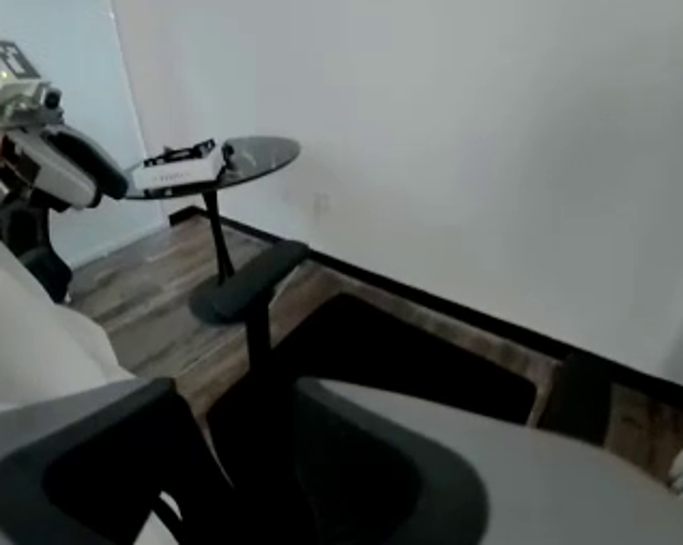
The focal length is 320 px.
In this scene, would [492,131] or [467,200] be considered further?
[467,200]

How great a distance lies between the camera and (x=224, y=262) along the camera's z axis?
1461mm

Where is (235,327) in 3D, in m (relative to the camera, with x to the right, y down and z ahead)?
(-0.477, 0.265, 1.453)

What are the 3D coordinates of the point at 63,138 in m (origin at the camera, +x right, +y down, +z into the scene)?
(-0.257, -0.124, 0.212)

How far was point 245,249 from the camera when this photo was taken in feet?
6.35

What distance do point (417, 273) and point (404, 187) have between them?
1.243 ft

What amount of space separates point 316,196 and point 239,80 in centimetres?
76.6

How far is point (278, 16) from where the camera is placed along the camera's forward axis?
3.848 feet

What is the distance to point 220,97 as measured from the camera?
162.4cm

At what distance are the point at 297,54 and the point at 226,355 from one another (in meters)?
1.37

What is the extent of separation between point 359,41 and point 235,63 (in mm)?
766

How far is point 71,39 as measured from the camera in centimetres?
122.5

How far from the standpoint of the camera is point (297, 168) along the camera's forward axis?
5.173 feet

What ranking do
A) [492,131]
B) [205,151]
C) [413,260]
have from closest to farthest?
[205,151] → [492,131] → [413,260]

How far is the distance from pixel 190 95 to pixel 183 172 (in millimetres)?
1374

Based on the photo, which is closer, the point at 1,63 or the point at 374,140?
the point at 1,63

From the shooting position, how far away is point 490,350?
4.293 feet

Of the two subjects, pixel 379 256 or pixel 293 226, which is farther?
pixel 293 226

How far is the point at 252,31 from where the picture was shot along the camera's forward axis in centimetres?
128.0

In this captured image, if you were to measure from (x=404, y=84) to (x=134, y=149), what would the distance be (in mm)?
1898

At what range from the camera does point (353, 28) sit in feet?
3.49

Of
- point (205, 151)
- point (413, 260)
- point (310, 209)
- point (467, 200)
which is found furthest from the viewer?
point (310, 209)

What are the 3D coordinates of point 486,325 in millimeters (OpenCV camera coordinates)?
(587, 216, 1363)
